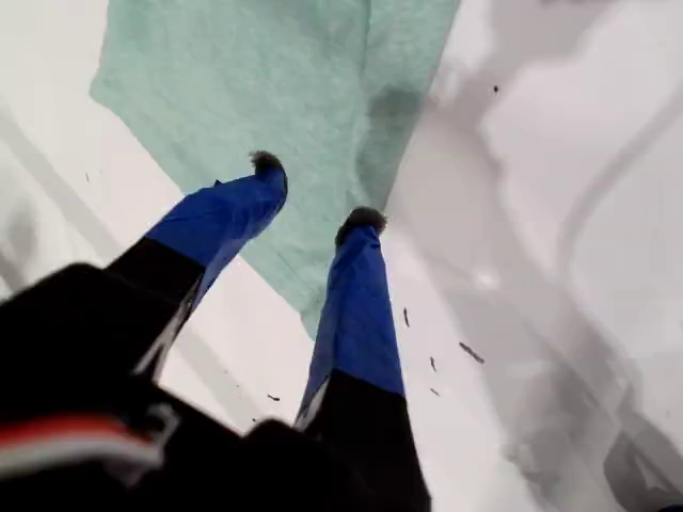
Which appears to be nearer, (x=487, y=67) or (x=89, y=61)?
(x=487, y=67)

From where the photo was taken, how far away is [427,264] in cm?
29.7

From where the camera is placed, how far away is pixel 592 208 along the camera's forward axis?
0.25 metres

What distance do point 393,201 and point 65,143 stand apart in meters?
0.30

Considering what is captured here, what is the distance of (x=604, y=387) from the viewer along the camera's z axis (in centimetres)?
26.5

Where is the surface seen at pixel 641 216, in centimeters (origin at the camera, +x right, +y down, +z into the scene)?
(13.8, -1.8, 24.0)

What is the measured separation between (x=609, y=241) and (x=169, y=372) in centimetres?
34.4

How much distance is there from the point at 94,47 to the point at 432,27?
0.889ft

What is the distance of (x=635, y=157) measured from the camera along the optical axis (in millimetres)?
236

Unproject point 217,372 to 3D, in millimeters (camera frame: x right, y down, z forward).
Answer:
(-94, 91, 408)

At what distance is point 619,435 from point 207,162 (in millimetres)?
297

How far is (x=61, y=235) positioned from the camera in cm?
47.1

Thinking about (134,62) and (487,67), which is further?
(134,62)

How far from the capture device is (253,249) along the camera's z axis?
0.36 metres

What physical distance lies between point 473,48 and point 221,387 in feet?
0.98

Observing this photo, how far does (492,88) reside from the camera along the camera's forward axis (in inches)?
10.12

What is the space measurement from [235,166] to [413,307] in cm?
15.2

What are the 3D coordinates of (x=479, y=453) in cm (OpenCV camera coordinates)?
(8.3, 11.6, 30.8)

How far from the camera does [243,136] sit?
343 millimetres

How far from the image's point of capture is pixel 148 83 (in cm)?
37.6
